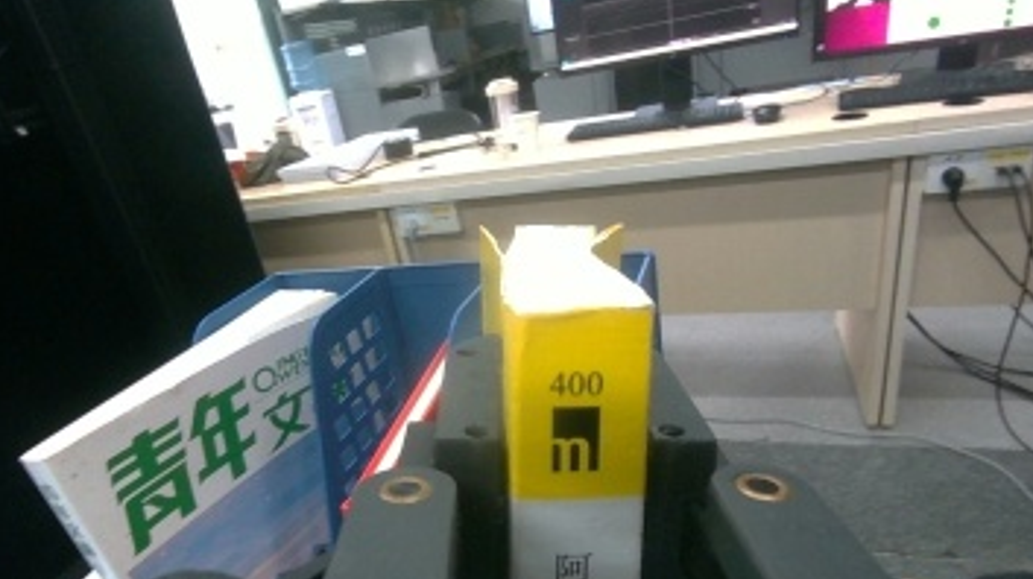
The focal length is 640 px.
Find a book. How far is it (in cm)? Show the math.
Position in the image: (572, 320)
Opposite edges: (510, 459), (645, 459)
Apparent span = 645 − 510 = 135 px
True span ≈ 1.6 cm
Distance = focal length × true span ÷ apparent span = 640 × 1.6 ÷ 135 = 7.6 cm
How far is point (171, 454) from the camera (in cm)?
32.6
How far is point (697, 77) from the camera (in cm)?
179.6
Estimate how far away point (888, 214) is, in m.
1.32
